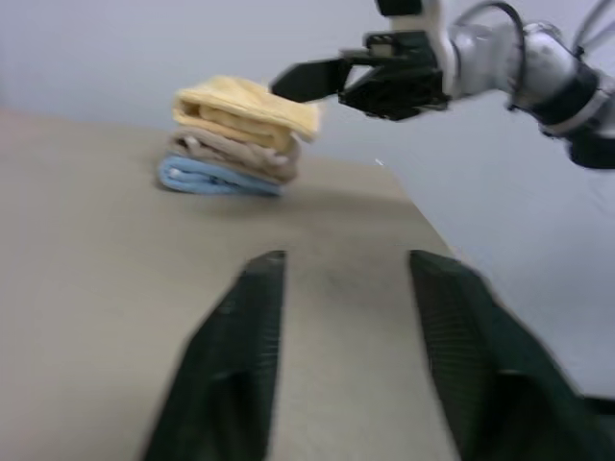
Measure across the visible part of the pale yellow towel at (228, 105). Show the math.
Real size ~ 16.8 cm
Edges: (178, 92), (317, 130)
Size in pixels = sqrt((317 - 178)**2 + (130 - 92)**2) = 144 px
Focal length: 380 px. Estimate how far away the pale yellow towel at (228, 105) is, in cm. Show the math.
Distance = focal length * real size / size in pixels = 380 * 16.8 / 144 = 44.3 cm
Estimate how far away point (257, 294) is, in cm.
7.5
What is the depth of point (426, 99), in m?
0.328
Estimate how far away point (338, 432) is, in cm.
19.1
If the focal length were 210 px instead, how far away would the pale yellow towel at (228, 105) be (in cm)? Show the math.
Distance = focal length * real size / size in pixels = 210 * 16.8 / 144 = 24.5 cm
